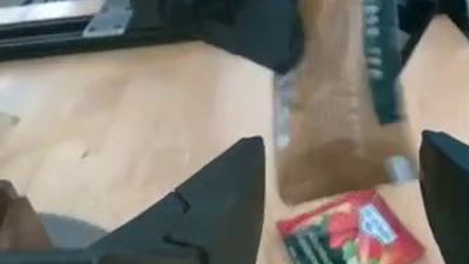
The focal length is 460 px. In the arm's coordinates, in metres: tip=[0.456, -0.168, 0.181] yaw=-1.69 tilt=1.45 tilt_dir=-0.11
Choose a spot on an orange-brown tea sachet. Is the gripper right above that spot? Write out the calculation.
Orange-brown tea sachet: at (332, 75)
Spot straight below the gripper: (338, 145)
Error right in the picture ≈ 0.000 m
Error up in the picture ≈ 0.017 m
Picture right, in the arm's axes = (cos(yaw), sin(yaw)) = (cos(-1.69), sin(-1.69)) = (-0.119, -0.993)
Picture up, in the arm's axes = (-sin(yaw), cos(yaw)) = (0.993, -0.119)
Move = error right · picture right + error up · picture up = 0.000 · (-0.119, -0.993) + 0.017 · (0.993, -0.119) = (0.017, -0.002) m
Goal = tip + move = (0.456, -0.168) + (0.017, -0.002) = (0.473, -0.170) m
Distance to move = √(0.017² + (-0.002)²) = 0.017 m
Lined up (within 0.02 m)? 0.017 < 0.02, so yes
